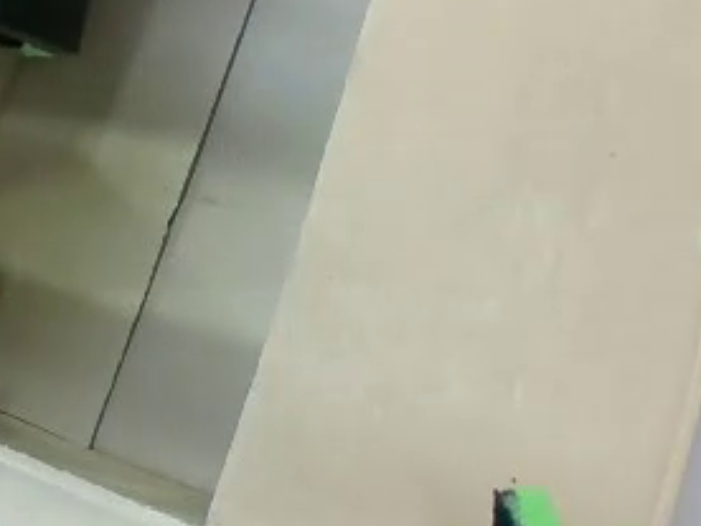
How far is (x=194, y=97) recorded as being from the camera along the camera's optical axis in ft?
1.403

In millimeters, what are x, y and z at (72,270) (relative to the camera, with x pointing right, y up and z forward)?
(-131, -4, 419)

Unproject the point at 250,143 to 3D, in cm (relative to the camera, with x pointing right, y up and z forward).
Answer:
(-4.5, 5.5, 41.6)

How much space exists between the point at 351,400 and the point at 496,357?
4.1cm

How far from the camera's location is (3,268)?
1.404ft

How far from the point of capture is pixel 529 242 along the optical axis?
9.93 inches

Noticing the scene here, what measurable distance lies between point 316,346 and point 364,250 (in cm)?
2.9

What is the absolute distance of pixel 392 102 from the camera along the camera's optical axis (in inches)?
10.12

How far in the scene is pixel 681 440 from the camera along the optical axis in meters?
0.247

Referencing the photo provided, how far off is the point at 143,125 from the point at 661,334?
0.273 m

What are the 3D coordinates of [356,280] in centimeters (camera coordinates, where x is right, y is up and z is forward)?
(0.2, -0.5, 24.7)

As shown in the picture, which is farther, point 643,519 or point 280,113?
point 280,113

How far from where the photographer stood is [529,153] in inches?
10.11

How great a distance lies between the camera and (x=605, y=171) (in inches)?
10.14

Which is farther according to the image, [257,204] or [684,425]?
[257,204]

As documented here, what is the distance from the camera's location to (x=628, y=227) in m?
0.255

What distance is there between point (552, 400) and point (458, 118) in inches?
3.23

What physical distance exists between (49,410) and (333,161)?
0.725ft

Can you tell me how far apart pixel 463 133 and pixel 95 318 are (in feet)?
0.728

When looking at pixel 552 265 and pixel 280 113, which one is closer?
pixel 552 265

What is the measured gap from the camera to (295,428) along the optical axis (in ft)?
0.785
